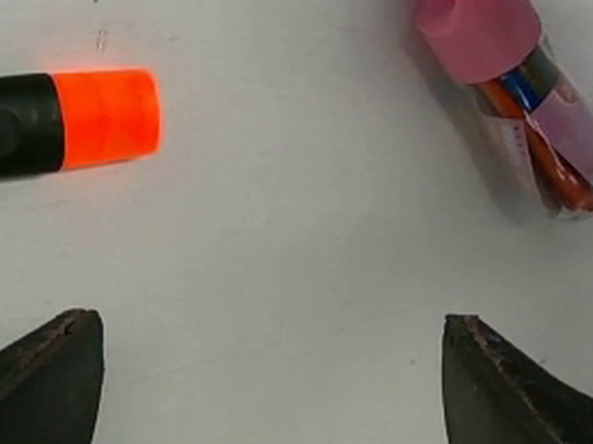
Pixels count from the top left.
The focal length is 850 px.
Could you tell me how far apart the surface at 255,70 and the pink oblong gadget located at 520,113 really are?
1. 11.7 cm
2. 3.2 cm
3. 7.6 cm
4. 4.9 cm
1.
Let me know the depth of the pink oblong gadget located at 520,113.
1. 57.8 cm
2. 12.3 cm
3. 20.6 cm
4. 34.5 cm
4.
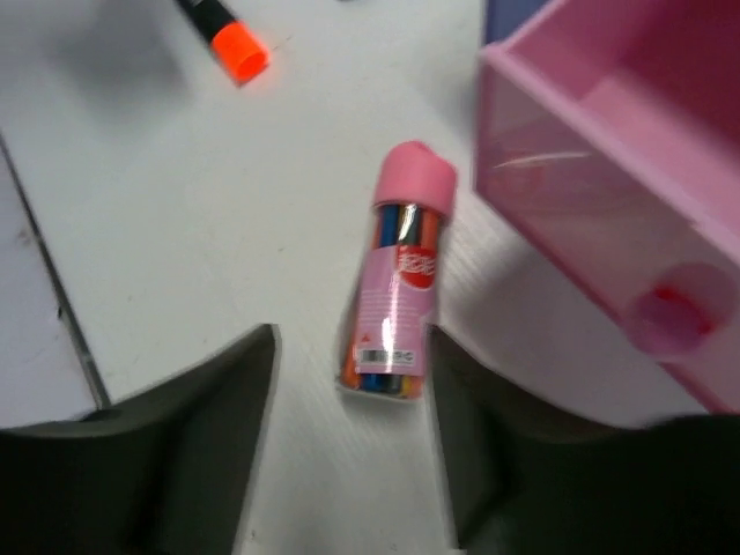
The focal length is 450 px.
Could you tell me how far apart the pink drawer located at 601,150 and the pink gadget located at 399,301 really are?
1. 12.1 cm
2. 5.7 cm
1.
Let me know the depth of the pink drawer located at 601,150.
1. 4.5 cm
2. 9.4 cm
2.
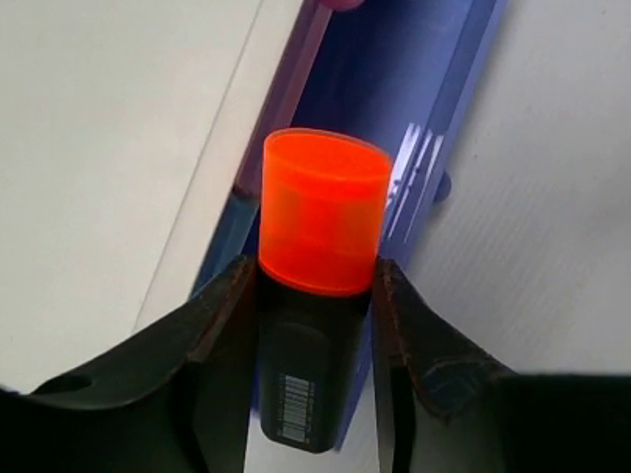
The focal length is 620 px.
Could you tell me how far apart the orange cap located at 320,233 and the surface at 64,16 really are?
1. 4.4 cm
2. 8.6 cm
2.
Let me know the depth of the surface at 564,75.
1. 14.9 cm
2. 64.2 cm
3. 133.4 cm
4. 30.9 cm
4.
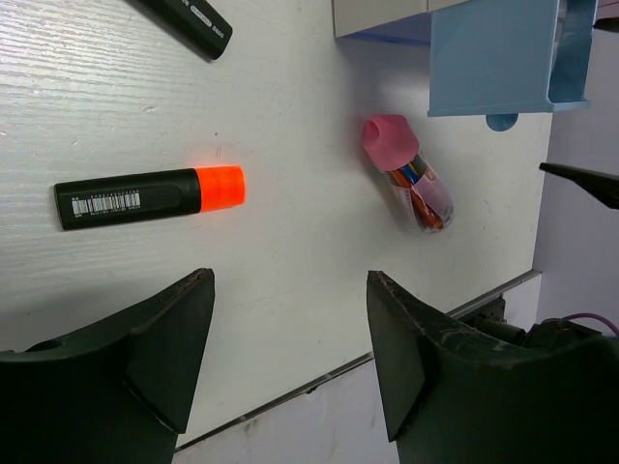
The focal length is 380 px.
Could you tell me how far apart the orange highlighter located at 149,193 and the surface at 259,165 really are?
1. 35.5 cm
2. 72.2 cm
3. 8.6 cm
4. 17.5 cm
3.
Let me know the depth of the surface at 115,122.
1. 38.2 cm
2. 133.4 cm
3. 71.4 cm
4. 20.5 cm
4.
